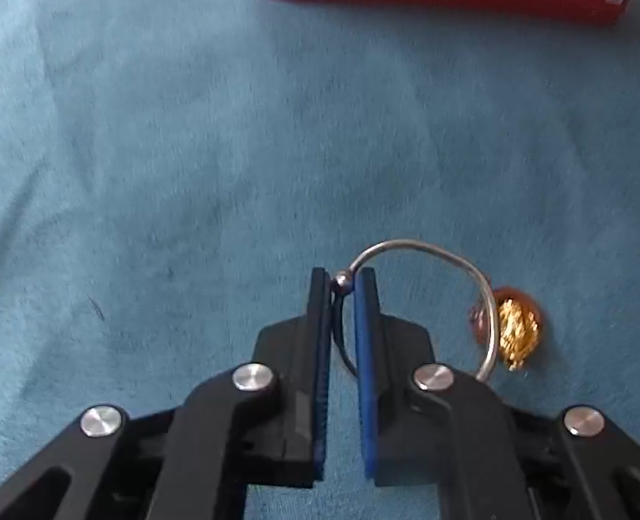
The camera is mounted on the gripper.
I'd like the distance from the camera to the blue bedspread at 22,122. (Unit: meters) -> approximately 0.192 meters
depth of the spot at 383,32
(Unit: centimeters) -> approximately 23.1 centimeters
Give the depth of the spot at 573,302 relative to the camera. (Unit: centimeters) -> approximately 19.0 centimeters
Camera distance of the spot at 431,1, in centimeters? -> approximately 24.0 centimeters
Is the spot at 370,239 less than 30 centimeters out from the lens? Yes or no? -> yes
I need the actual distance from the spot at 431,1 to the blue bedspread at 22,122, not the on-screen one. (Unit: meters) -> approximately 0.227 meters
